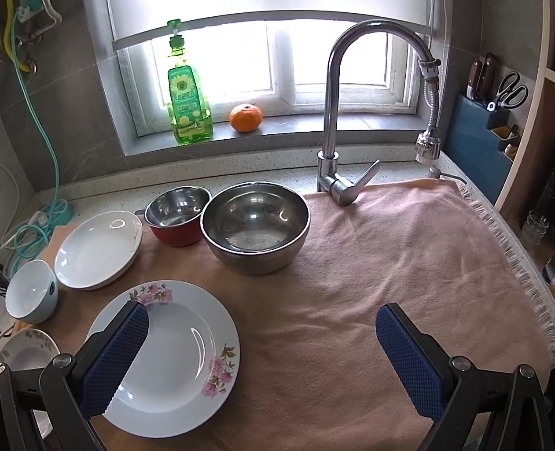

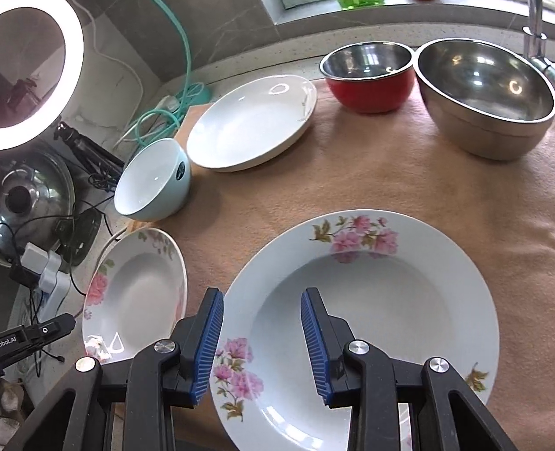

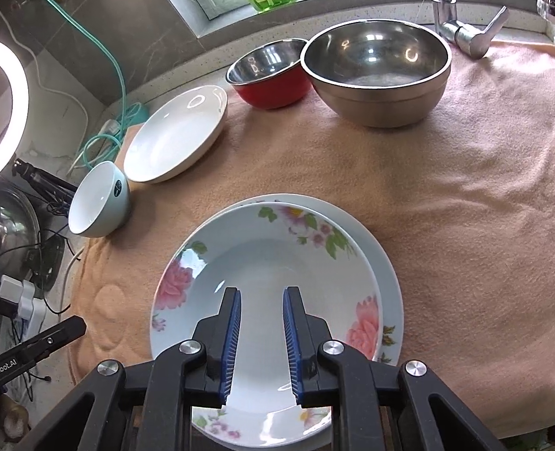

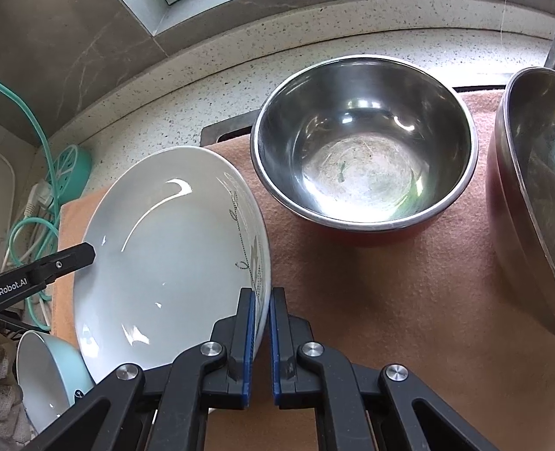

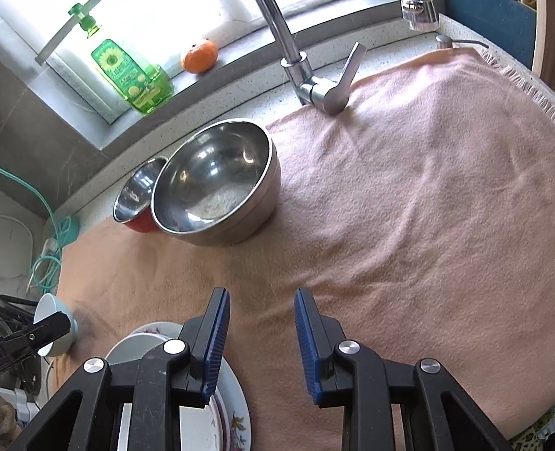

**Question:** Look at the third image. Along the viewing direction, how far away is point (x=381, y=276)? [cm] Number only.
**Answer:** 16.7

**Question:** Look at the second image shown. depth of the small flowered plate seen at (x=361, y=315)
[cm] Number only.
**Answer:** 18.0

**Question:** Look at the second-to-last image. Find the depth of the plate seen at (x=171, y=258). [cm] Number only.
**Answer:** 17.5

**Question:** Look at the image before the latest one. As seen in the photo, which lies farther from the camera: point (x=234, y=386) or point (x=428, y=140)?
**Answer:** point (x=428, y=140)

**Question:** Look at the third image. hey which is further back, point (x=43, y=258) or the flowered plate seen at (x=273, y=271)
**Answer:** point (x=43, y=258)

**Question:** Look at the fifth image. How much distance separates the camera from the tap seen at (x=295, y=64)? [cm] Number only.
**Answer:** 31.1

